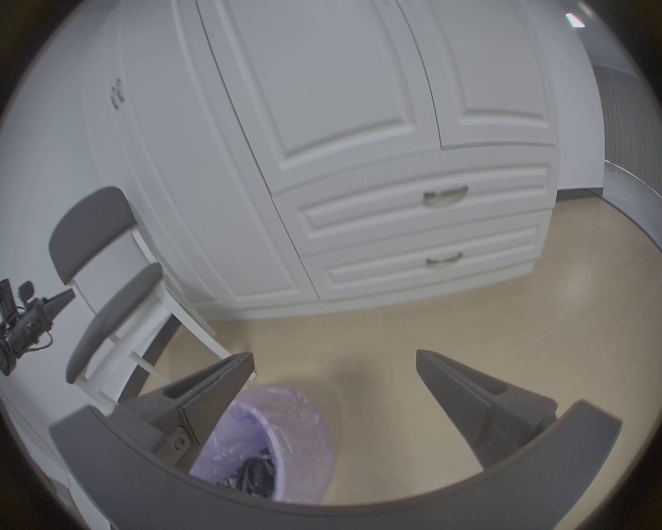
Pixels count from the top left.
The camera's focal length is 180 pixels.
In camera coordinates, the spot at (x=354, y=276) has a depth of 52 cm.
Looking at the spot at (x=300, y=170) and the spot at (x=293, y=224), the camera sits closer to the spot at (x=300, y=170).
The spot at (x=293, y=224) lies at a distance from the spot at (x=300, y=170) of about 14 cm.
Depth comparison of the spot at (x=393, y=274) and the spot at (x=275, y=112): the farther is the spot at (x=393, y=274).
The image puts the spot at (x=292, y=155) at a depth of 34 cm.
